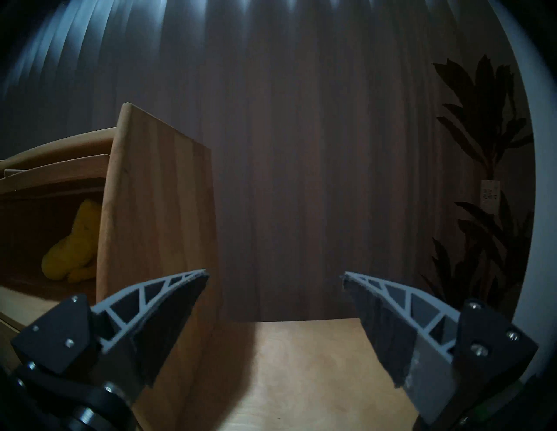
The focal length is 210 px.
For this image, is the camera closer to the yellow towel at x=75, y=247 or not, when compared with the spot at x=235, y=305?
Options: No | Yes
Yes

For this image, is the camera closer to the spot at x=437, y=103 or not, when compared with the wooden cabinet at x=156, y=210?
Options: No | Yes
No

For this image, is the camera closer to the spot at x=198, y=171 or not, when compared with the spot at x=387, y=366?
Options: Yes | No
No

For this image, is the camera closer to the spot at x=273, y=242 or not, when compared with the spot at x=112, y=203?
Options: Yes | No
No

How far back from the lens is the spot at x=255, y=136?
Options: 17.7in | 37.8in
37.8in

